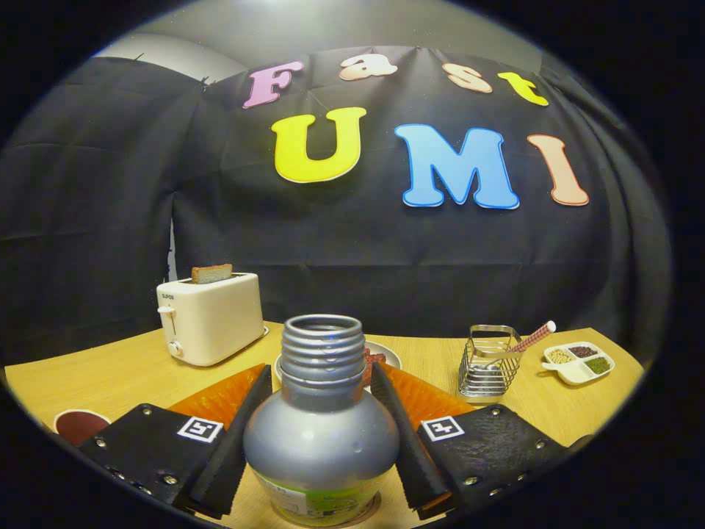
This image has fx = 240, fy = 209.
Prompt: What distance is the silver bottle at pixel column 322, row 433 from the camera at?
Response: 6.0 centimeters

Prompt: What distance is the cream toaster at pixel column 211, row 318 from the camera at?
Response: 33.9 centimeters

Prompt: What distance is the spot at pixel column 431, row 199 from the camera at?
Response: 57.6 centimeters

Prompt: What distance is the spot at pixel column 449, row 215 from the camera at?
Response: 56.6 centimeters

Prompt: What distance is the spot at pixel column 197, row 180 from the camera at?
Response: 77.4 centimeters

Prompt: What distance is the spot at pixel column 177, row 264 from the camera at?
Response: 81.1 centimeters

